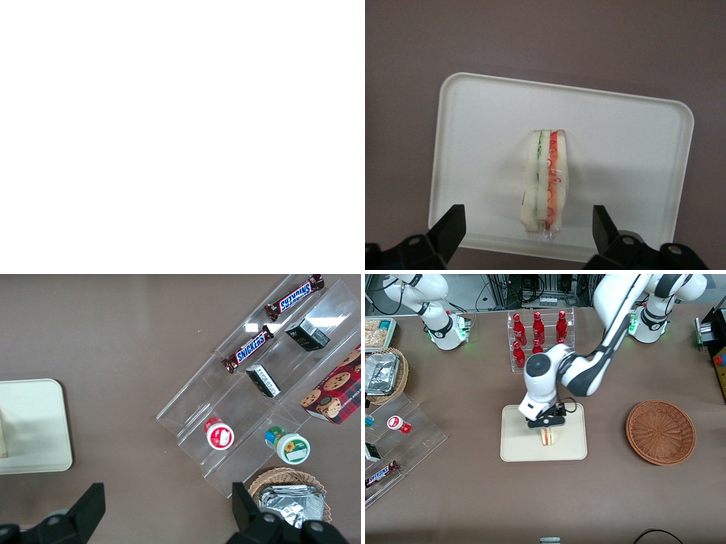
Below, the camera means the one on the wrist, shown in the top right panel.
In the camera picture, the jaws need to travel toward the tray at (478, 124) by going up.
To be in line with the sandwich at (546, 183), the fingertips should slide 12mm to the right.
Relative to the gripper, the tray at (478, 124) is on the left.
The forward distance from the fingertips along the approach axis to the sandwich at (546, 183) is 82mm.
